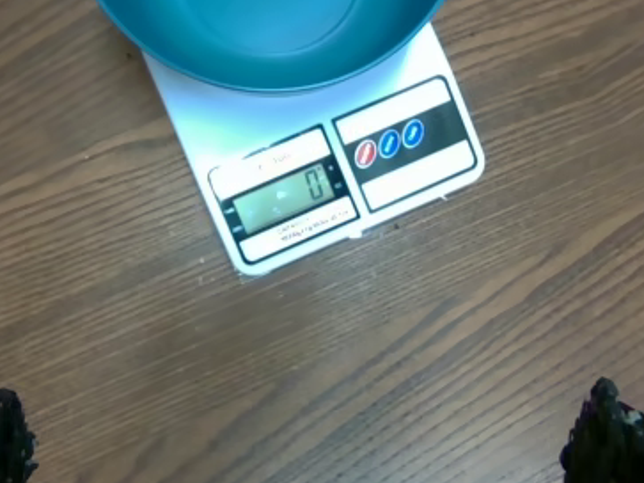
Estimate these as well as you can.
In the real scene, the spot at (275, 265) and the spot at (102, 217) are separated by 10.2cm, point to point.
The estimated depth of the spot at (621, 70) from the camera is 34.7cm.
A straight line from the spot at (89, 63) to the spot at (559, 409) would be 33.7cm long.
The camera sees the spot at (7, 348) at a depth of 31.7cm.
The photo places the spot at (89, 63) at a depth of 32.3cm.
The photo places the spot at (275, 265) at a depth of 31.5cm.
The photo places the spot at (559, 409) at a depth of 34.0cm.
The z-distance from the camera to the spot at (102, 217) is 32.2cm.
